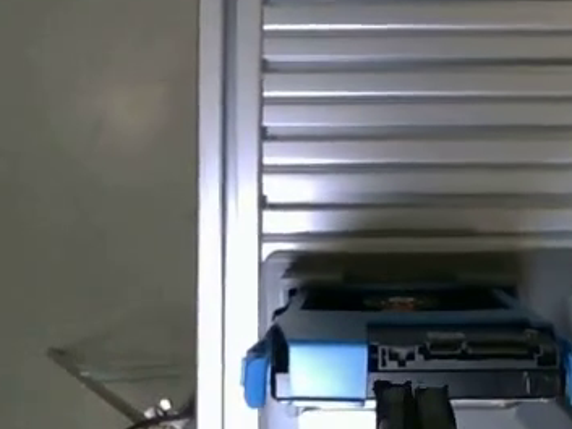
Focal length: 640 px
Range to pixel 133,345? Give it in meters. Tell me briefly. Roughly 1.25 metres from the viewpoint.
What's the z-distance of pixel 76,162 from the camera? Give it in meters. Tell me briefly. Looks like 1.26 metres.
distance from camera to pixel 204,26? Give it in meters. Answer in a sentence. It's roughly 0.38 metres from the lens.
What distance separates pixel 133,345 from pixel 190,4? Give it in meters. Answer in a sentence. I get 0.66 metres.
